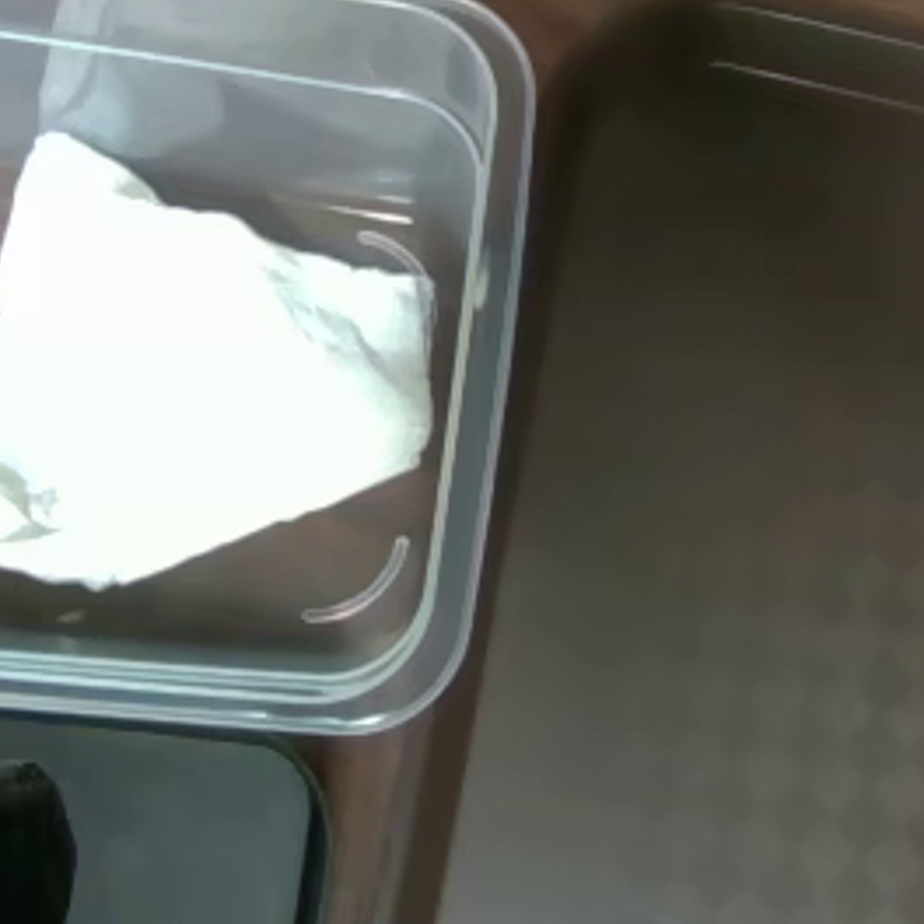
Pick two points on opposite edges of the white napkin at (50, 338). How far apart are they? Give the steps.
Actual size ~ 10.3 cm
Edges: (20, 572), (76, 142)
Size in the image = sqrt((76 - 20)**2 + (572 - 142)**2) = 434 px
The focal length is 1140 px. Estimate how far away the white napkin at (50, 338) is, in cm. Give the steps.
Depth = focal length * actual size / size in the image = 1140 * 10.3 / 434 = 27.1 cm
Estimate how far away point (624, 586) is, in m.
0.287
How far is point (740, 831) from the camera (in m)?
0.279
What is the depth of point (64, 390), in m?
0.266
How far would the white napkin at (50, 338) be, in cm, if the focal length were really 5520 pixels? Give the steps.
Depth = focal length * actual size / size in the image = 5520 * 10.3 / 434 = 131.0 cm
